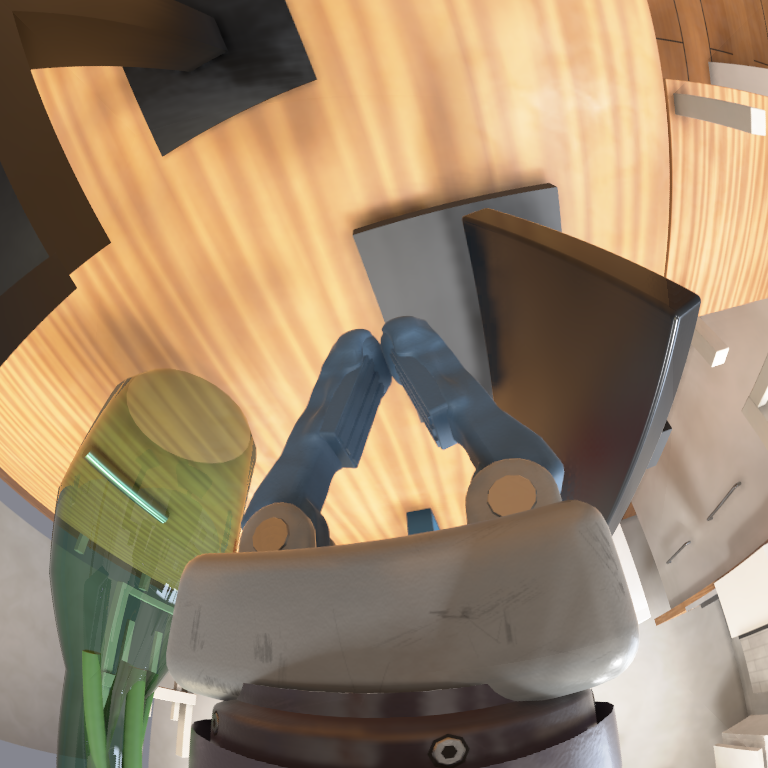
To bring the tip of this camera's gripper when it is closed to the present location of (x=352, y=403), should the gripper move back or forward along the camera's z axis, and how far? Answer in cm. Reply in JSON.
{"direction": "back", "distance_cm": 2.4}

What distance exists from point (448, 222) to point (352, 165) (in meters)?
0.06

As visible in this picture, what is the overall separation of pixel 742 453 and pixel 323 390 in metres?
1.66

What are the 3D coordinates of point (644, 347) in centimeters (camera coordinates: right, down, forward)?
(7.5, -1.0, 8.7)

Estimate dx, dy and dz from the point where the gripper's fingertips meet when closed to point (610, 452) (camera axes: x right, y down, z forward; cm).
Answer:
(9.0, 3.9, 0.3)

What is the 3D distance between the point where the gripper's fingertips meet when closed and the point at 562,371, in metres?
0.07

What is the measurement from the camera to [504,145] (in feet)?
0.56

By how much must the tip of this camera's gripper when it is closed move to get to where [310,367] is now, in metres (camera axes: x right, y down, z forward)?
(-0.056, 0.000, 0.151)

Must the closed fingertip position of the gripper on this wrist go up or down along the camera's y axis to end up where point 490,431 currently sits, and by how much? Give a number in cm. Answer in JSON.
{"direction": "down", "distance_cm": 2.2}

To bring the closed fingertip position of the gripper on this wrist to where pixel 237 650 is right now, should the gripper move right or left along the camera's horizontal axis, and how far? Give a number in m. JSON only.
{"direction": "left", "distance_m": 0.022}

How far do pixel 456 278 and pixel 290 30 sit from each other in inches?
6.81

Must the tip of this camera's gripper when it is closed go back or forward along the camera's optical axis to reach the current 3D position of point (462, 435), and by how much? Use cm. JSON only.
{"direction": "back", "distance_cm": 3.9}

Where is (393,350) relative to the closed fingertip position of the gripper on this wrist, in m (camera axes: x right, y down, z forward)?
(0.002, 0.002, -0.016)

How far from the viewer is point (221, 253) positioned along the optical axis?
0.21 meters

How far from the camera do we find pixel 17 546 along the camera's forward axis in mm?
2351

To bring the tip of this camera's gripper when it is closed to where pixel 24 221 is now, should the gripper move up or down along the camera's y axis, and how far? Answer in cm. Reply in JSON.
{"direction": "up", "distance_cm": 1.6}

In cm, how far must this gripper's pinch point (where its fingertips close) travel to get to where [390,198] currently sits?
11.7

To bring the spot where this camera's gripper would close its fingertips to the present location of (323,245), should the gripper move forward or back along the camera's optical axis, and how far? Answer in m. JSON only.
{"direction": "forward", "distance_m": 0.088}

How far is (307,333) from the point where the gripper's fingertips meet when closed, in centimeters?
14.3

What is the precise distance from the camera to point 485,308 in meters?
0.18
